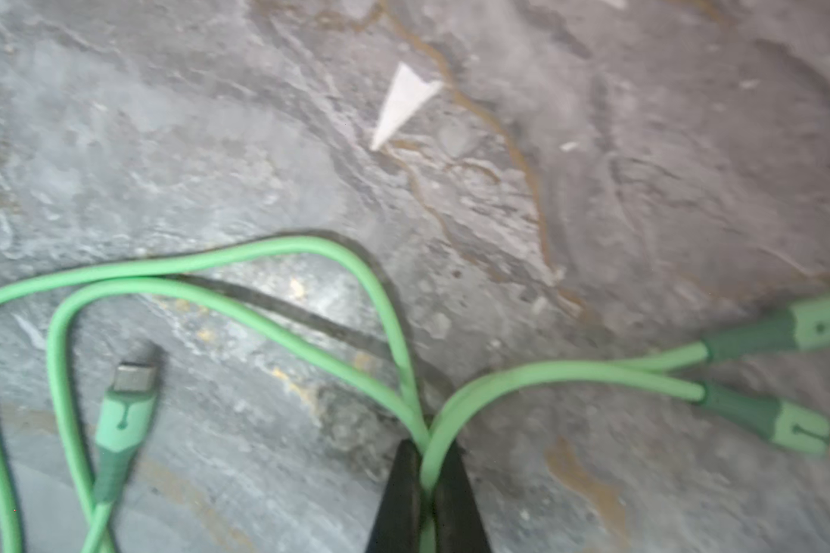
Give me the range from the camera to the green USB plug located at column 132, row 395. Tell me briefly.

Depth: 10.3 centimetres.

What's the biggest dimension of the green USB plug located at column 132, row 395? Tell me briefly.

around 4.0 centimetres

